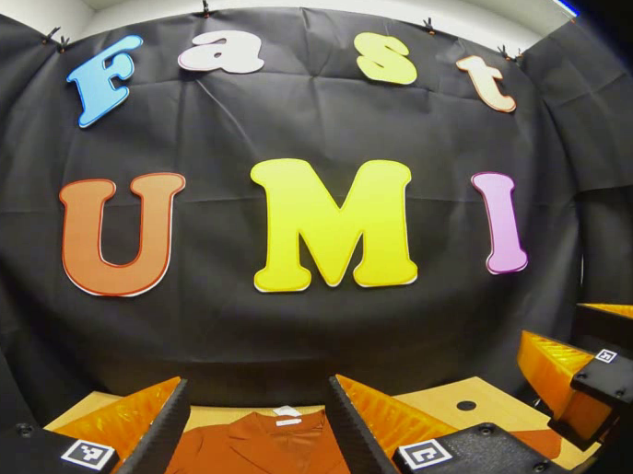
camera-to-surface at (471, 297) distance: 60 centimetres
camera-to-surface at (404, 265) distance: 57 centimetres
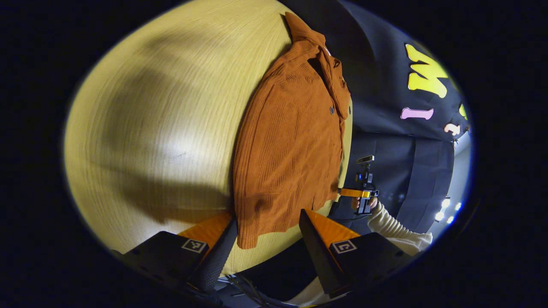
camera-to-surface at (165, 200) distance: 8 centimetres
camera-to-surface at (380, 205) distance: 46 centimetres
